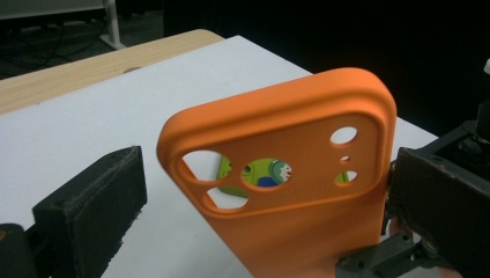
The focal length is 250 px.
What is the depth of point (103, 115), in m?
0.296
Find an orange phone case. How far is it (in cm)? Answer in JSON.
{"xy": [306, 220], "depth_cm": 10.6}
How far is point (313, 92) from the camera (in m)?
0.071
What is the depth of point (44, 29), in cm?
160.2
